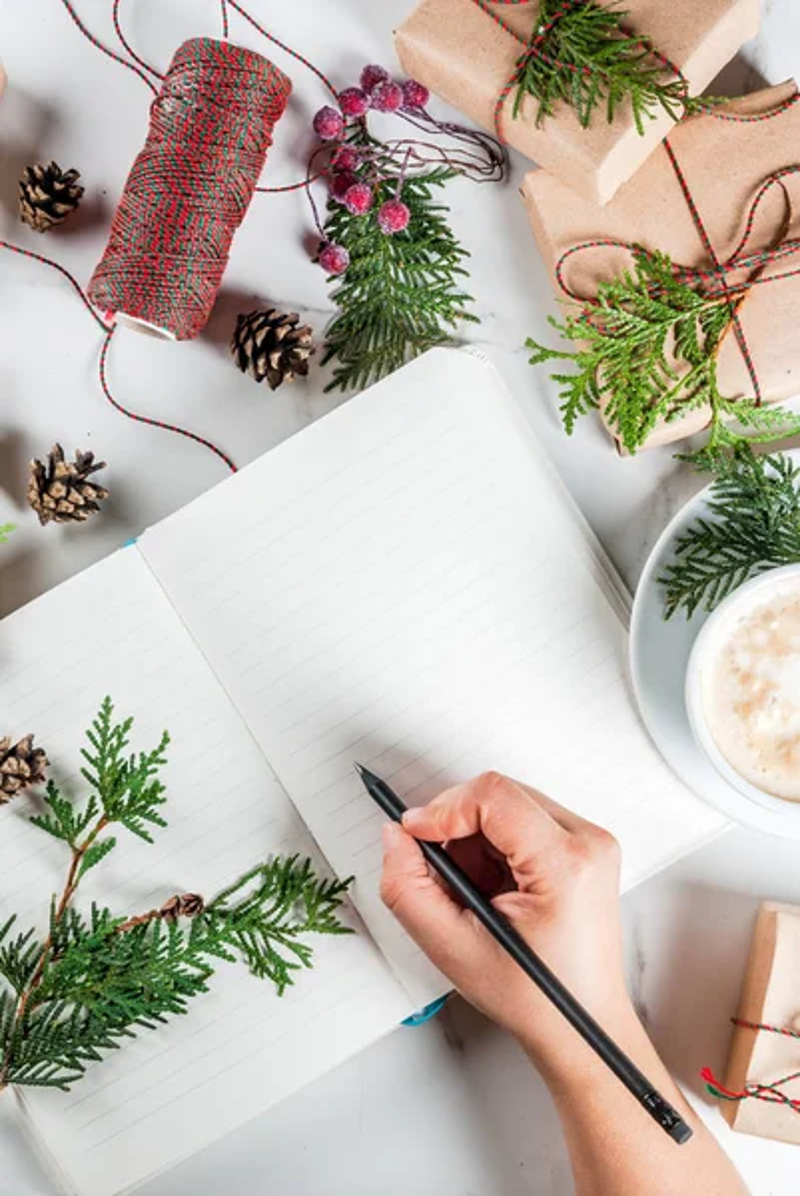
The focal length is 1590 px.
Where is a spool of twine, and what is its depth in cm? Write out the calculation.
Pixel: (188, 190)
Edge pixels: (140, 329), (240, 50)
Apparent span = sqrt((240 - 140)^2 + (329 - 50)^2) = 296 px
Physical span ≈ 11.2 cm
Distance = focal length * physical span / apparent span = 1590 * 11.2 / 296 = 60.2 cm
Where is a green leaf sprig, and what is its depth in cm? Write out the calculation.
Pixel: (394, 280)
Edge pixels: (374, 381), (413, 176)
Apparent span = sqrt((413 - 374)^2 + (381 - 176)^2) = 209 px
Physical span ≈ 8.3 cm
Distance = focal length * physical span / apparent span = 1590 * 8.3 / 209 = 63.1 cm
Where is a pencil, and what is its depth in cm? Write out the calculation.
Pixel: (535, 967)
Edge pixels: (356, 768), (687, 1139)
Apparent span = sqrt((687 - 356)^2 + (1139 - 768)^2) = 497 px
Physical span ≈ 17.2 cm
Distance = focal length * physical span / apparent span = 1590 * 17.2 / 497 = 55.0 cm
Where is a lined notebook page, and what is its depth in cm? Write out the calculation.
Pixel: (417, 626)
Edge pixels: (280, 447), (627, 878)
Apparent span = sqrt((627 - 280)^2 + (878 - 447)^2) = 553 px
Physical span ≈ 21.4 cm
Distance = focal length * physical span / apparent span = 1590 * 21.4 / 553 = 61.5 cm
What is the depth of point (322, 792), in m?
0.613
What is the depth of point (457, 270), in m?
0.622
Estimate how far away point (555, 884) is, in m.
0.565
